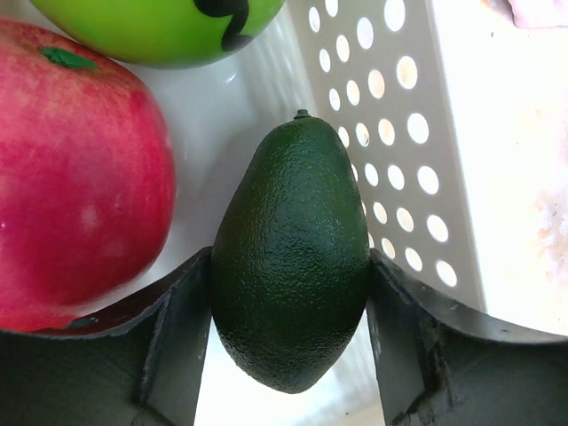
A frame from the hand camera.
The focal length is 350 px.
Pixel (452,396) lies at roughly 0.067 metres from the camera.
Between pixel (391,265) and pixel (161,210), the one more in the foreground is pixel (161,210).
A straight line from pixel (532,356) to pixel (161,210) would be 0.089 metres long.
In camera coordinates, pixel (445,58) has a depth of 0.168 metres.
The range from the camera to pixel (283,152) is 0.114 metres.
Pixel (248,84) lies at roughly 0.143 metres from the camera.
